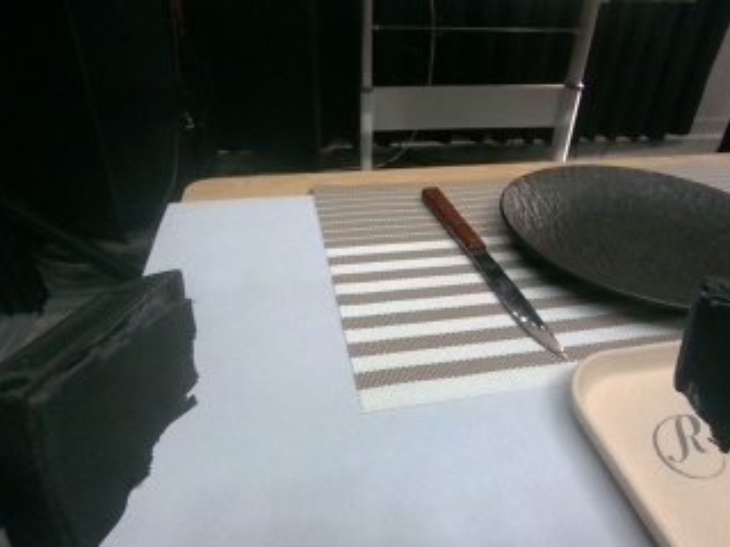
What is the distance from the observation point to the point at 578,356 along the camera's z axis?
0.26m

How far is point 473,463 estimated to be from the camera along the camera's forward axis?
208 mm

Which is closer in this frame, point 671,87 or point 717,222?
point 717,222

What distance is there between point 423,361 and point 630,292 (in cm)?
12.7

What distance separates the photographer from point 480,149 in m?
2.27

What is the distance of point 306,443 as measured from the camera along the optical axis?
8.60 inches

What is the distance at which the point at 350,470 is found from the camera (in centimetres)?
20.7

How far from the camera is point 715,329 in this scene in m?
0.08

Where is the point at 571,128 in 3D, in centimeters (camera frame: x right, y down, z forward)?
(76.2, -53.4, 178.7)

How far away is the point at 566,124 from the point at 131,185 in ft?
4.81

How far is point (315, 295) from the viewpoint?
1.014 ft

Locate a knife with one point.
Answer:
[489, 267]

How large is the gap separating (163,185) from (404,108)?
85.6cm

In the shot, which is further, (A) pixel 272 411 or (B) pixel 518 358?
(B) pixel 518 358

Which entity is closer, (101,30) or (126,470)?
(126,470)

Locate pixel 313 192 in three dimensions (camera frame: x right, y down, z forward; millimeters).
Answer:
(-44, -71, 435)

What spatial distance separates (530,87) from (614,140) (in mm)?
935

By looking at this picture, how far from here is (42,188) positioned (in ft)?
4.22
